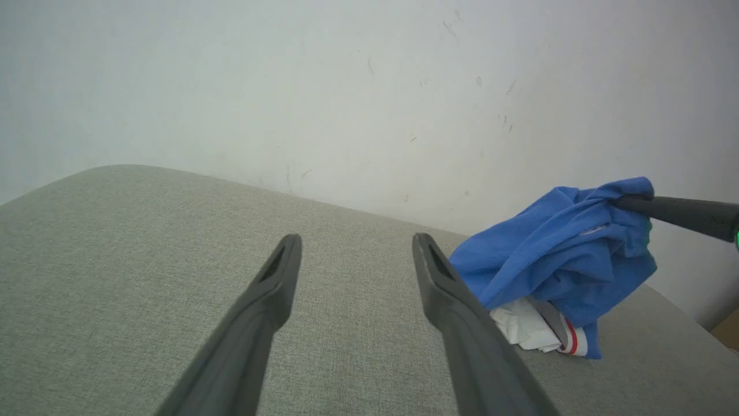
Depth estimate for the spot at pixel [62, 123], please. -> The camera is 567 mm from the spot at pixel [62, 123].
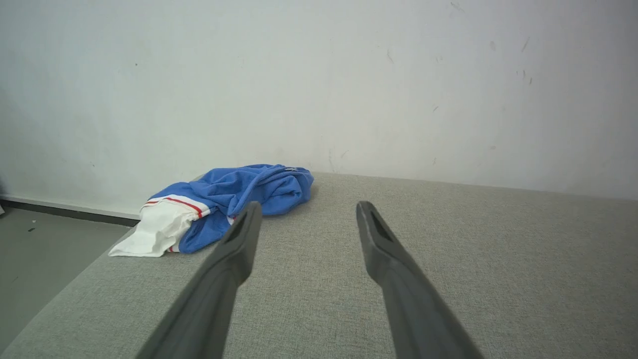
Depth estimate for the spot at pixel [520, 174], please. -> The camera is 599 mm from the spot at pixel [520, 174].
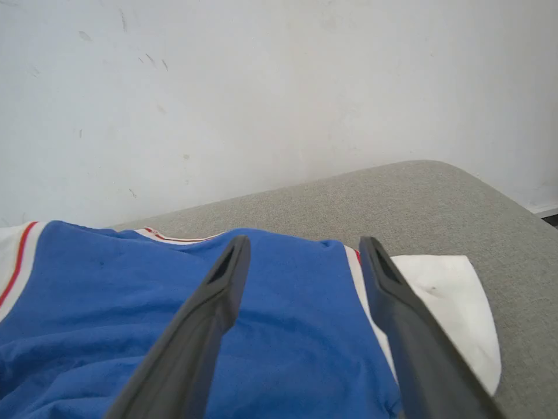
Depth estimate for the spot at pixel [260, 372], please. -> The camera is 187 mm from the spot at pixel [260, 372].
